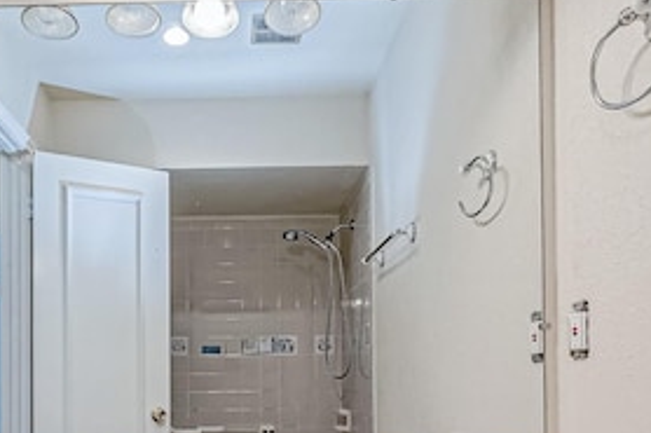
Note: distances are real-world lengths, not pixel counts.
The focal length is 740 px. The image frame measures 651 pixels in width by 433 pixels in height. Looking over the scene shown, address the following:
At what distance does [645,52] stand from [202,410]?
100cm

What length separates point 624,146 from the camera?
1.36 m

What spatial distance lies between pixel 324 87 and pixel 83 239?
0.61 m

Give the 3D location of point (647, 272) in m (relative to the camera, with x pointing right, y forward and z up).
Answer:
(0.49, 1.26, -0.10)

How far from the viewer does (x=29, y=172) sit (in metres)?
1.56

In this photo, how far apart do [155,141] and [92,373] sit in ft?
1.68

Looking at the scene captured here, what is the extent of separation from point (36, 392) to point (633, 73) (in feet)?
4.09

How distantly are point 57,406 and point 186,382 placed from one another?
11.0 inches

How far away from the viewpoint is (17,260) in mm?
1531

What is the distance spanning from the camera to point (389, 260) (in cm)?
161

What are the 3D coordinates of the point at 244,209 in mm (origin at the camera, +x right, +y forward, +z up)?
(-173, 1565, 13)

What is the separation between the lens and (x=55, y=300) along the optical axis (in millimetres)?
1526

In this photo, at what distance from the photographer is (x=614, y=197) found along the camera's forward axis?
4.54ft

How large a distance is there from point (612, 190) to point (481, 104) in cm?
39

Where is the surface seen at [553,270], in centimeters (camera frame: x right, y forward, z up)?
(44, 159, -12)

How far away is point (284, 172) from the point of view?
1599 mm

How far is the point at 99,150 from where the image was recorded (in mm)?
1568

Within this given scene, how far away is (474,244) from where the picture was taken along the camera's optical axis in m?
1.62
